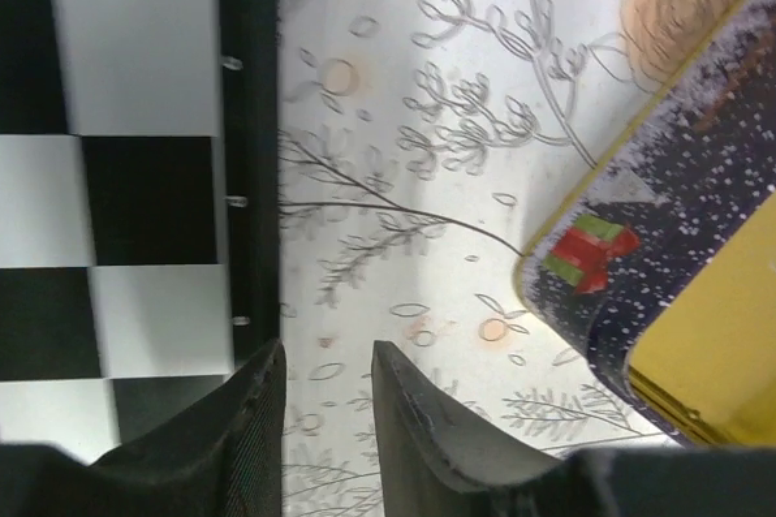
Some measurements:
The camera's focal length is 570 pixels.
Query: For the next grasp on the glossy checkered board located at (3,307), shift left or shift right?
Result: Going by the photo, left.
